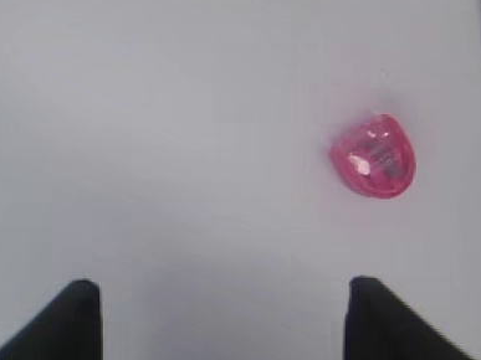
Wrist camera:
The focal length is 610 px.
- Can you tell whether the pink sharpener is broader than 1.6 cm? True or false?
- true
